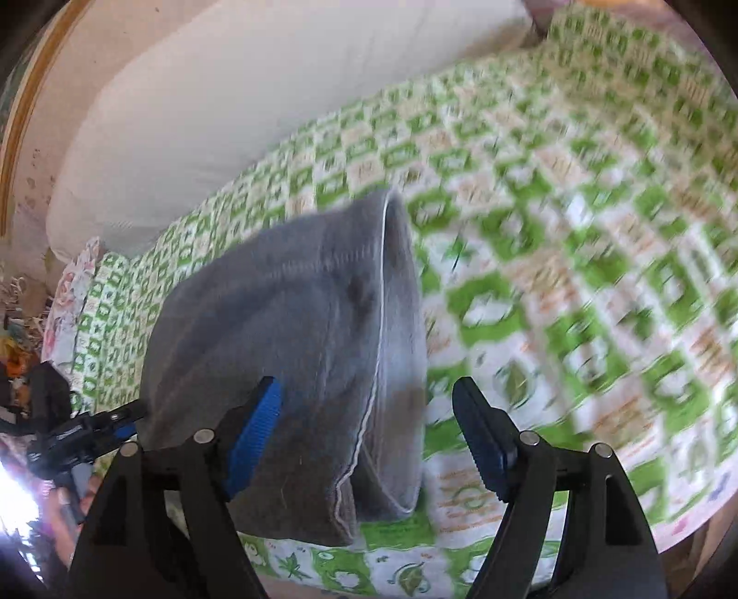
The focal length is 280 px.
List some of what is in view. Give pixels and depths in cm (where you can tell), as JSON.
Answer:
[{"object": "pants", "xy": [295, 332]}, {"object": "white headboard", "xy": [231, 92], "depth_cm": 37.0}]

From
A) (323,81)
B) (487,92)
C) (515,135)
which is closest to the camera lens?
(515,135)

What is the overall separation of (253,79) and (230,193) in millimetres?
225

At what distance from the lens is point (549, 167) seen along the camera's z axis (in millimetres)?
172

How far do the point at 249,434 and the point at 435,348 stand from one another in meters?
0.109

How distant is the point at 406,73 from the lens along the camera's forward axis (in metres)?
0.377

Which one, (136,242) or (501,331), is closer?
(501,331)

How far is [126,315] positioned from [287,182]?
1.606 ft

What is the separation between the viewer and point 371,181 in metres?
0.258

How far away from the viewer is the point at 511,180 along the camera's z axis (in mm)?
185

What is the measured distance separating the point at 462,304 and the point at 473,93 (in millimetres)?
288

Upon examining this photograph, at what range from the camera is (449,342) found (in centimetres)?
15.2

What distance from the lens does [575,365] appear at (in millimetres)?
112

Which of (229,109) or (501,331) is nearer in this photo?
(501,331)

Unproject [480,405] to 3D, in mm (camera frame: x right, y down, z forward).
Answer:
(39, 35, 87)

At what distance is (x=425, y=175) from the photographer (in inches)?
8.99

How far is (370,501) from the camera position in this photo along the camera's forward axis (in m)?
0.103

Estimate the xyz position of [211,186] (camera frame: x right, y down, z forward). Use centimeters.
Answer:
(-34.3, -26.0, 52.4)
